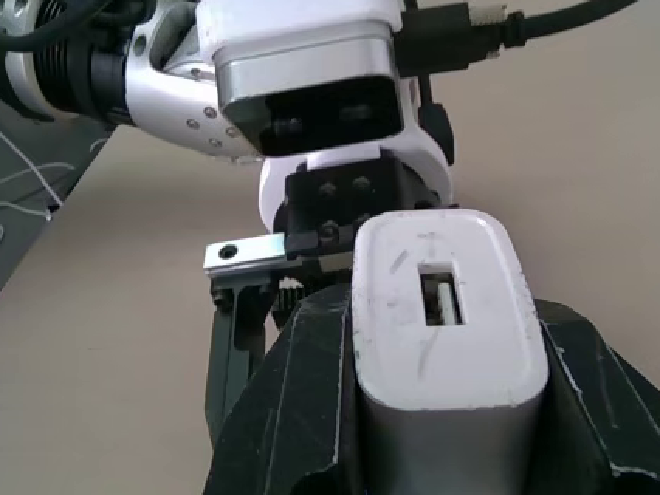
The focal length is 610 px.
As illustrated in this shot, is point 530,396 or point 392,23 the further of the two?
point 392,23

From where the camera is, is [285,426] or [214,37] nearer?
[285,426]

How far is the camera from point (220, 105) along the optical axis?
0.136 m

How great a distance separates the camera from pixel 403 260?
8.1 centimetres

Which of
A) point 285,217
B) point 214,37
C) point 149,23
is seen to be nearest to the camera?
point 214,37

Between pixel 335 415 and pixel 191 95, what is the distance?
0.230 meters

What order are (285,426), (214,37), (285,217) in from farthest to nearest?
(285,217) > (214,37) > (285,426)

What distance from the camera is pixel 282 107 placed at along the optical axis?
0.140m

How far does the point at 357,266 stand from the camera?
0.274 ft

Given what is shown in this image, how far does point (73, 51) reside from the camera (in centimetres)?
27.3

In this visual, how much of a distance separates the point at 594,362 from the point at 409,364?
21 mm

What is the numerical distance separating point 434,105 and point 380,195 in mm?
84

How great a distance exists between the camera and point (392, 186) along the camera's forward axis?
181 mm

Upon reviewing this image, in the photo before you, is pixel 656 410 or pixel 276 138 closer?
pixel 656 410

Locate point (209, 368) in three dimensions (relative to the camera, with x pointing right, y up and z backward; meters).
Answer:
(-0.032, -0.032, -0.165)

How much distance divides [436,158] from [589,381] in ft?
0.490

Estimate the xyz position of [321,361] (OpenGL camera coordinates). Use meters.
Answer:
(-0.001, -0.013, -0.069)

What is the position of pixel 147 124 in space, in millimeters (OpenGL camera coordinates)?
(-82, 56, -284)

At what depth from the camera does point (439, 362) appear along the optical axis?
0.228 feet

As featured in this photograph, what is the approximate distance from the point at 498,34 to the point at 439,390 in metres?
0.117

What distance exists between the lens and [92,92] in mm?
281

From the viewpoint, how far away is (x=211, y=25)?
0.434ft
